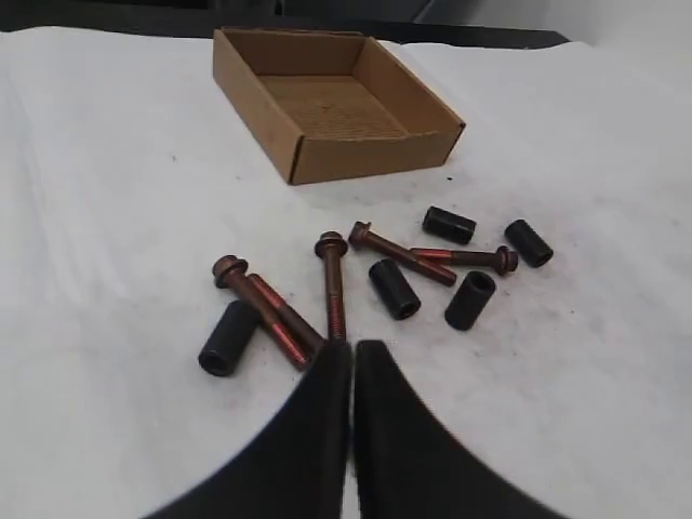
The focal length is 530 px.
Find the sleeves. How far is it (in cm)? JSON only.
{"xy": [395, 288], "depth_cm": 29.7}
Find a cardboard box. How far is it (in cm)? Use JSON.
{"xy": [368, 157], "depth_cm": 38.6}
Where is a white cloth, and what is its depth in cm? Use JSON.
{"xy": [109, 162], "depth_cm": 32.7}
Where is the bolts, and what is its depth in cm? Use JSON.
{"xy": [333, 285], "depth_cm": 29.3}
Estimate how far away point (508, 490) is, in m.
0.065
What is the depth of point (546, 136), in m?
0.548
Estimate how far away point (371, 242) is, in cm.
32.9
